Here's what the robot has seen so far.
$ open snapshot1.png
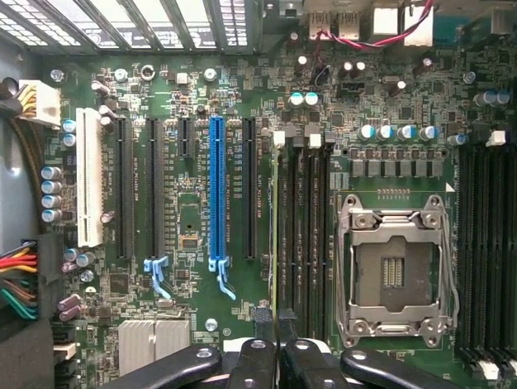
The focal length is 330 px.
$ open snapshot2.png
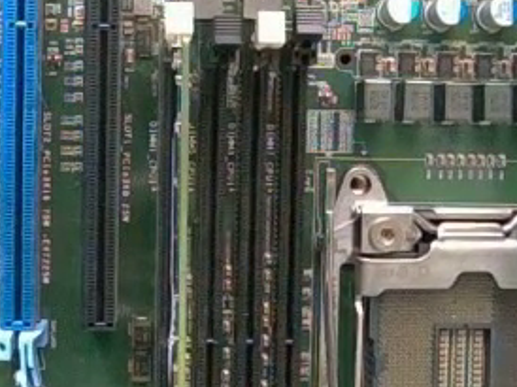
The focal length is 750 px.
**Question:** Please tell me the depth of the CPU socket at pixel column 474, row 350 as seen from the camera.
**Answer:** About 21.0 centimetres.

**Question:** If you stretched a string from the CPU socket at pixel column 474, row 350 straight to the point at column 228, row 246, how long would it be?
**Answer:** About 7.1 centimetres.

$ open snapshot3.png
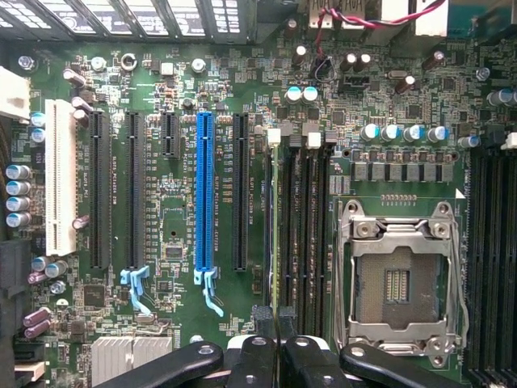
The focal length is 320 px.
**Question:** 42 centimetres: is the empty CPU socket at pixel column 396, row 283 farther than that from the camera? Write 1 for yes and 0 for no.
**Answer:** 0

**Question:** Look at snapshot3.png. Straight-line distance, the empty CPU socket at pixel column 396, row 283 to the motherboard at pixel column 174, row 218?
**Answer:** About 14.0 centimetres.

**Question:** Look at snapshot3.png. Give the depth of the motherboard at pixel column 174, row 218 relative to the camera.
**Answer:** About 19.1 centimetres.

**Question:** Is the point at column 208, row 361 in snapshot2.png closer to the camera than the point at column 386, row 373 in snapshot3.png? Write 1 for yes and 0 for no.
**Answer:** 0

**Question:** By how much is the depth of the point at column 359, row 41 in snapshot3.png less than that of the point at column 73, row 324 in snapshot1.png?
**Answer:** 2.9 centimetres.

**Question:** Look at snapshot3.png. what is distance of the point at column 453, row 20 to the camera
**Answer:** About 18.1 centimetres.

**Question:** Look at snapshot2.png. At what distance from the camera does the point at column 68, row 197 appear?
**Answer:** About 18.9 centimetres.

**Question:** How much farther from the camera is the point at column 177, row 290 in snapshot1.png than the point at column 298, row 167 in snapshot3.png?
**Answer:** 2.8 centimetres.

